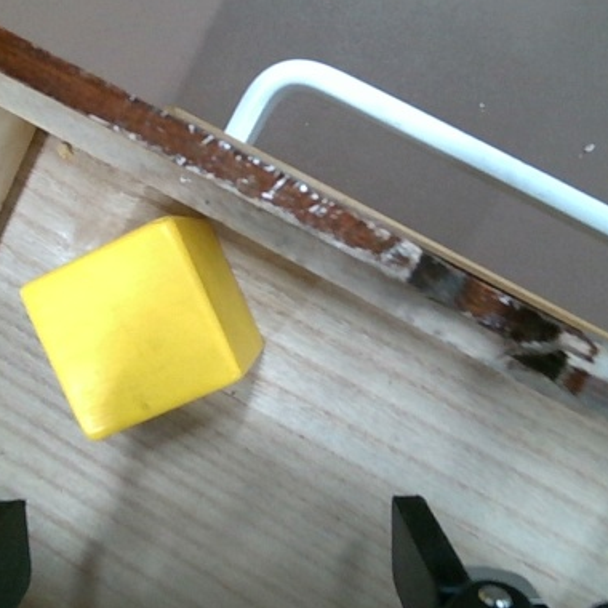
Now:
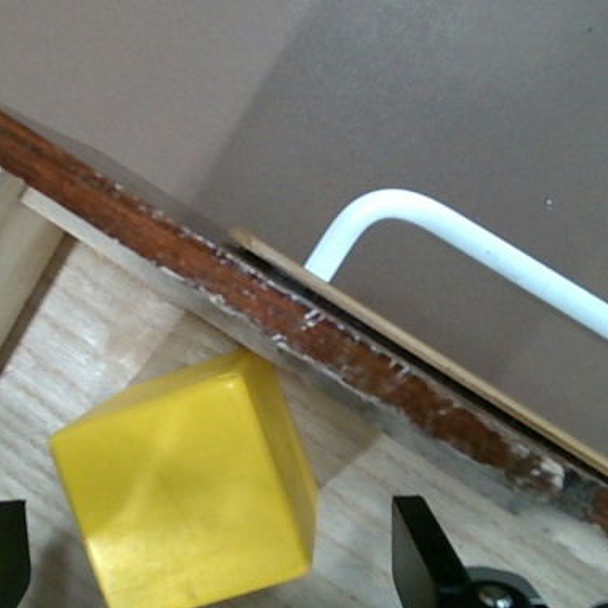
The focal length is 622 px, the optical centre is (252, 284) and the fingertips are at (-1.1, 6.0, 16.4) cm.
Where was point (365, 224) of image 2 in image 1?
[274, 90]
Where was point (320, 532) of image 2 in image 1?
[267, 379]
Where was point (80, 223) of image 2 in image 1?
[25, 91]
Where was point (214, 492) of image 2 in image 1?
[156, 317]
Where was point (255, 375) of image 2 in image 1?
[191, 229]
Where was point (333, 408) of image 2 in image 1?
[270, 269]
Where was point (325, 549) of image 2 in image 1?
[273, 396]
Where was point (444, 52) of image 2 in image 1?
out of view
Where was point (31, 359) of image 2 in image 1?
[11, 253]
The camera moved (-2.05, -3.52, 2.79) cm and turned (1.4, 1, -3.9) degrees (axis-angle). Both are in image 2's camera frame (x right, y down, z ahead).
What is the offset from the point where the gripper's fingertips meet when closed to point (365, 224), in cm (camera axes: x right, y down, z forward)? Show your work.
In image 1: (274, 90)
Lens distortion: small
Without the rotation = (274, 90) rotated by (-1.4, -1, 3.9) degrees = (276, 108)
Shift in y = 108 - 224 = -116 px
Pixels from centre = 108 - 284 = -176 px
Depth = (focal length * move down - pixels from centre * move ahead) / shift = (622 * (-3.52) - (-176) * 2.79) / (-116) = (-2189.44 - (-491.04)) / (-116) = -1698.4 / (-116) = 14.6 cm
Right of the camera = (x - centre x) * depth / focal length = (365 - 252) * 14.6 / 622 = 2.7 cm
Down from the camera = (y - centre y) * depth / focal length = (224 - 284) * 14.6 / 622 = -1.4 cm
From the fingertips = (right, down, depth) - fingertips = (2.7, -1.4, 14.6) - (-1.1, 6.0, 16.4) = (3.8, -7.4, -1.8) cm
Between the fingers? no
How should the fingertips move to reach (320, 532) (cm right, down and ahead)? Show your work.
In image 1: (267, 379)
Lens distortion: small
Without the rotation = (267, 379) rotated by (-1.4, -1, 3.9) degrees = (249, 395)
Shift in y = 395 - 532 = -137 px
Pixels from centre = 395 - 284 = 111 px
Depth = (focal length * move down - pixels from centre * move ahead) / shift = (622 * (-3.52) - 111 * 2.79) / (-137) = (-2189.44 - 309.69) / (-137) = -2499.13 / (-137) = 18.2 cm
Right of the camera = (x - centre x) * depth / focal length = (320 - 252) * 18.2 / 622 = 2.0 cm
Down from the camera = (y - centre y) * depth / focal length = (532 - 284) * 18.2 / 622 = 7.3 cm
From the fingertips = (right, down, depth) - fingertips = (2.0, 7.3, 18.2) - (-1.1, 6.0, 16.4) = (3.1, 1.3, 1.8) cm
Between the fingers? no
